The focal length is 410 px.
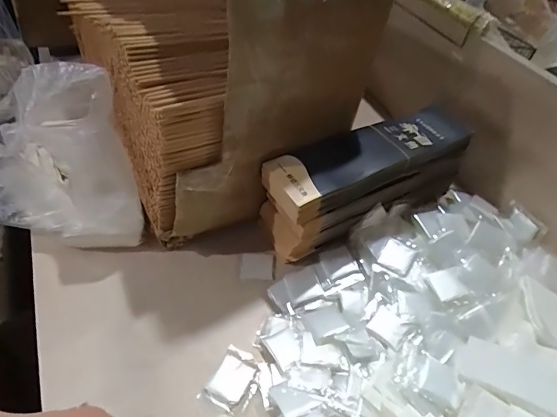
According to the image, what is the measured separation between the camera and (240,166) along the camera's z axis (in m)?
0.469

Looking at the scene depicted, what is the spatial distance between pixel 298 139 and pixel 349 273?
0.173m

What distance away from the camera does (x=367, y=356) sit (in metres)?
0.431

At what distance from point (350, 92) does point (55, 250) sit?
40.4cm

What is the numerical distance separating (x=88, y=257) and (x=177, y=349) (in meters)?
0.172

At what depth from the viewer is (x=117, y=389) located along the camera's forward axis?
0.402m

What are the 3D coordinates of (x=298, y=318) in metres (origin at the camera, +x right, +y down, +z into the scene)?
(0.022, 0.125, 0.469)

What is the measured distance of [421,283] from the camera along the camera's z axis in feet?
1.589

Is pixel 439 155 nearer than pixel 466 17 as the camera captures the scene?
Yes

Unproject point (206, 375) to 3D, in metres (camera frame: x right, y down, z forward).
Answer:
(-0.073, 0.170, 0.420)

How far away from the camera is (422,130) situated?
53.5cm

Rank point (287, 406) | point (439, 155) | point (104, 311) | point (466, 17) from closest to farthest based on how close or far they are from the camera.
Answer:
point (287, 406) < point (104, 311) < point (439, 155) < point (466, 17)

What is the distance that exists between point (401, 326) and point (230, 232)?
0.785 feet

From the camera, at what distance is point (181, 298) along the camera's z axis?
0.481 metres

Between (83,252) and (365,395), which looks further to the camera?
(83,252)

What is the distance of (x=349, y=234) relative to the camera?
527mm

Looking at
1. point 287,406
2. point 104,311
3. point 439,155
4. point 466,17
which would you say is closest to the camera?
point 287,406

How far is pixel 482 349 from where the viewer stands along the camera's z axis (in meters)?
0.413

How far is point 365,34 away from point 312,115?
0.102 metres

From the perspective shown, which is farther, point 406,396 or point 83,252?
point 83,252

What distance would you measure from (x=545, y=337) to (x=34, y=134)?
1.938ft

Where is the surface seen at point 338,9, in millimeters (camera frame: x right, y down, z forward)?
(58, -194, 401)

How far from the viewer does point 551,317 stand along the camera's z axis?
0.442 meters
